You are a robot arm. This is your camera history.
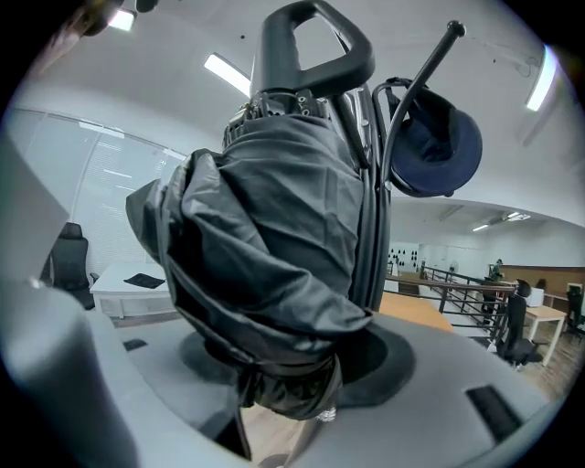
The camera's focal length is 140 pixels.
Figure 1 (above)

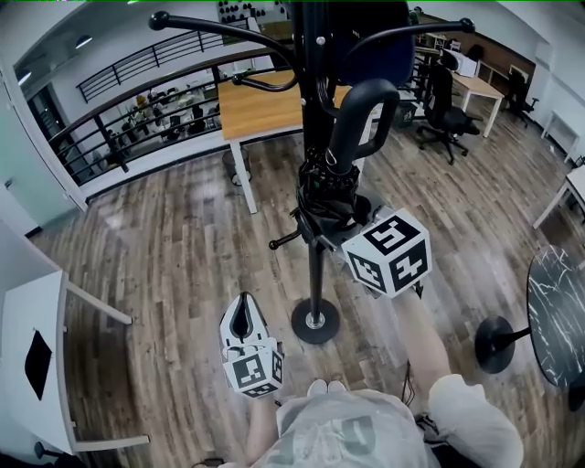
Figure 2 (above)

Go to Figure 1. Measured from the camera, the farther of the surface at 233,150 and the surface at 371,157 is the surface at 371,157.
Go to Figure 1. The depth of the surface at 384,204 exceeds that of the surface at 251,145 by 0.067 meters.
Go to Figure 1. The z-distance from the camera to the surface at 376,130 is 0.150 meters.
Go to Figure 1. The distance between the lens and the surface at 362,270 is 0.142 meters.
